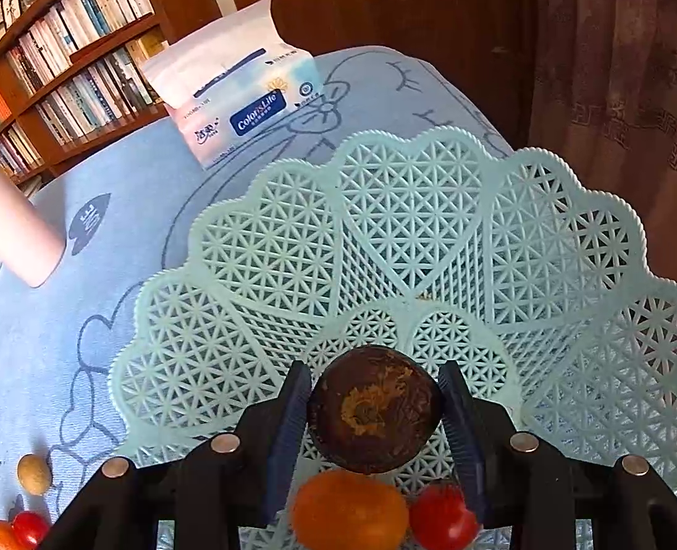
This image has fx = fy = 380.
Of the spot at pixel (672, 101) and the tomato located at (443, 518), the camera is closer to the tomato located at (443, 518).
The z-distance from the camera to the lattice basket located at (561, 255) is 13.4 centimetres.
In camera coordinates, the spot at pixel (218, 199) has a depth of 26.1 centimetres.
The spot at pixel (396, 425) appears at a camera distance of 10.1 centimetres.
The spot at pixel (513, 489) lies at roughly 6.3 centimetres from the camera.
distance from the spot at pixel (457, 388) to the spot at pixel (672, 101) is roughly 72.6 centimetres
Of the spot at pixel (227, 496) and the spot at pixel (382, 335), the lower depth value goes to the spot at pixel (227, 496).
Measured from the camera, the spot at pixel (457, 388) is 10.0 centimetres away.
